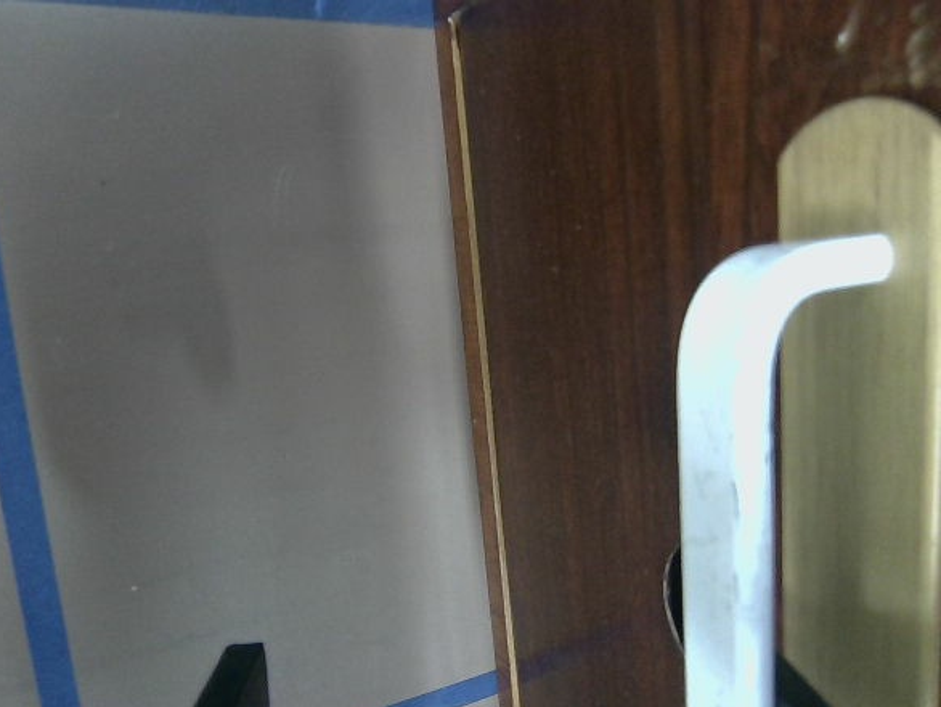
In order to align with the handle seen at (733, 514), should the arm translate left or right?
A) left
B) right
B

